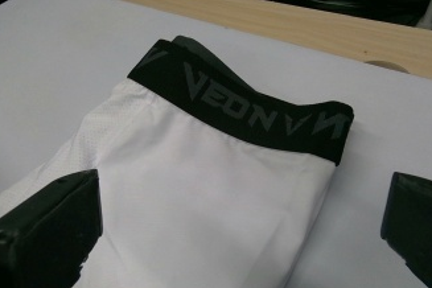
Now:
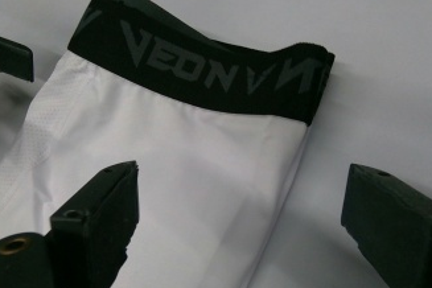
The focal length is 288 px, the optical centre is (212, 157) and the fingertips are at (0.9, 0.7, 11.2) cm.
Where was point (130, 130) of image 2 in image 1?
[178, 152]
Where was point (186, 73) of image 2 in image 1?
[233, 111]
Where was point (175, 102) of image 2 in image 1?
[221, 133]
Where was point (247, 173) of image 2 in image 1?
[283, 198]
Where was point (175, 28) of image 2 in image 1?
[227, 75]
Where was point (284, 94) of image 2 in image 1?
[319, 138]
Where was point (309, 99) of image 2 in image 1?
[339, 145]
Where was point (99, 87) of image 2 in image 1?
[155, 113]
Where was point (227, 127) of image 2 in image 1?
[267, 159]
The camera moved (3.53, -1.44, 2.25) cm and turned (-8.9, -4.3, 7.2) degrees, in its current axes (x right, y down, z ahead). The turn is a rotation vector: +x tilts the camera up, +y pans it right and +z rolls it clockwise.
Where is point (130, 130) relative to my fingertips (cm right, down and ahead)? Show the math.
In image 1: (178, 152)
Lens distortion: small
Corrected for the turn = (178, 152) rotated by (8.9, 4.3, -7.2) degrees = (196, 110)
Parallax in x = 196 − 130 = 66 px
Pixels from centre = 196 − 212 = -16 px
Depth = (focal length × move right − pixels from centre × move ahead) / parallax = (288 × 3.53 − (-16) × 2.25) / 66 = (1016.64 − (-36)) / 66 = 1052.64 / 66 = 15.9 cm
Right of the camera = (x − centre x) × depth / focal length = (130 − 212) × 15.9 / 288 = -4.5 cm
Down from the camera = (y − centre y) × depth / focal length = (130 − 157) × 15.9 / 288 = -1.5 cm
From the fingertips = (right, down, depth) − fingertips = (-4.5, -1.5, 15.9) − (0.9, 0.7, 11.2) = (-5.4, -2.2, 4.7) cm
Would closing now pinch that exact spot? no
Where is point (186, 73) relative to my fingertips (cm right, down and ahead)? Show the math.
In image 1: (233, 111)
Lens distortion: small
Corrected for the turn = (233, 111) rotated by (8.9, 4.3, -7.2) degrees = (247, 59)
Parallax in x = 247 − 186 = 61 px
Pixels from centre = 247 − 212 = 35 px
Depth = (focal length × move right − pixels from centre × move ahead) / parallax = (288 × 3.53 − 35 × 2.25) / 61 = (1016.64 − 78.75) / 61 = 937.89 / 61 = 15.4 cm
Right of the camera = (x − centre x) × depth / focal length = (186 − 212) × 15.4 / 288 = -1.4 cm
Down from the camera = (y − centre y) × depth / focal length = (73 − 157) × 15.4 / 288 = -4.5 cm
From the fingertips = (right, down, depth) − fingertips = (-1.4, -4.5, 15.4) − (0.9, 0.7, 11.2) = (-2.3, -5.2, 4.2) cm
Would closing now pinch that exact spot? no
